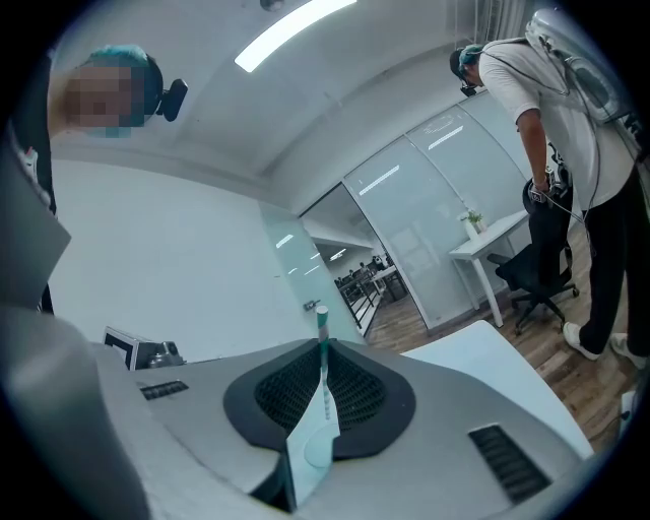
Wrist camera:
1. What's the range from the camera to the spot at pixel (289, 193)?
approximately 248.2 cm
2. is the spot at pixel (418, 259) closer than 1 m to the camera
no
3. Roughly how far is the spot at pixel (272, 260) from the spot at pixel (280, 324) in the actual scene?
approximately 64.3 cm
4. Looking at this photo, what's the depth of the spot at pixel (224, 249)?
approximately 114.0 cm
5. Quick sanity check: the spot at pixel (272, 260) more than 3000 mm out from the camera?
no
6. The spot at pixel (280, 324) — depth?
approximately 119.5 cm
